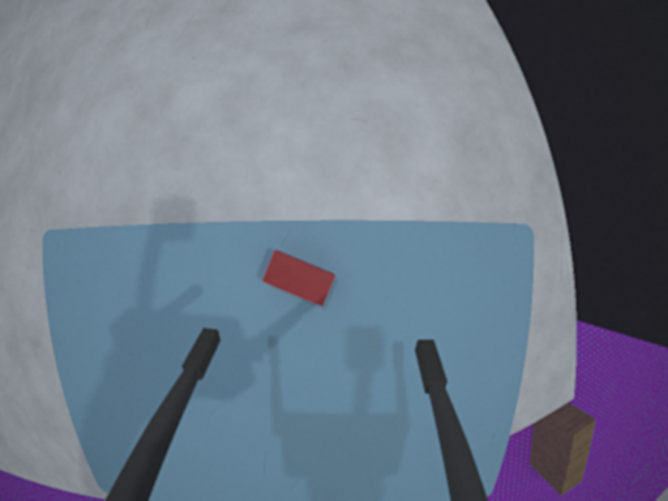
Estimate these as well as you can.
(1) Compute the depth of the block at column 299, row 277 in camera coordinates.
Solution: About 9.3 inches
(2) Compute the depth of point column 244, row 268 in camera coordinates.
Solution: About 10.0 inches
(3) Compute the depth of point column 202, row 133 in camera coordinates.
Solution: About 9.8 inches
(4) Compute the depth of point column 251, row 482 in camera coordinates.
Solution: About 10.2 inches
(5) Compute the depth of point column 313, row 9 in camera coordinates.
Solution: About 9.9 inches
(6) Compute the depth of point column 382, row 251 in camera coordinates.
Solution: About 10.2 inches
